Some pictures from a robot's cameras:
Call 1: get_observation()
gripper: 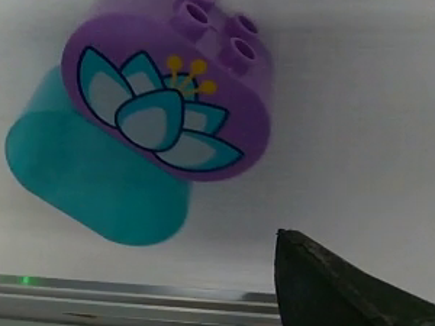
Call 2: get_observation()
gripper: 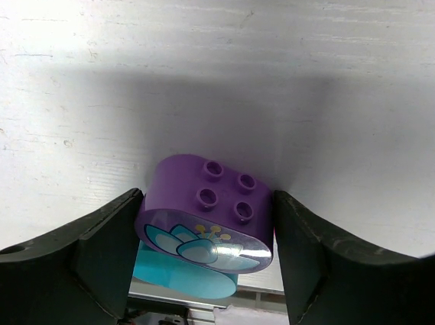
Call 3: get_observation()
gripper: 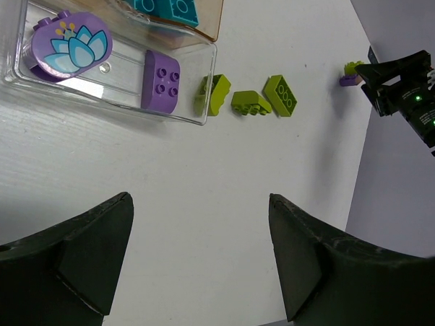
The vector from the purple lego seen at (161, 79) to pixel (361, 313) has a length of 0.269 m.
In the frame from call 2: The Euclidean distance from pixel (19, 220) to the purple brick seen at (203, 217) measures 0.170 m.
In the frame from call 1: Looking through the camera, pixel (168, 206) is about 0.180 m away.
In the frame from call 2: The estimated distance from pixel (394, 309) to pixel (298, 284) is 0.053 m.
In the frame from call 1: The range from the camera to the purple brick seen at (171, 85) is 0.155 m.
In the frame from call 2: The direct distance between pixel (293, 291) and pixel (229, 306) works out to 0.169 m.
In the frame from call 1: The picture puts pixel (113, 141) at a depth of 0.168 m.
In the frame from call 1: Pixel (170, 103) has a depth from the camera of 0.158 m.
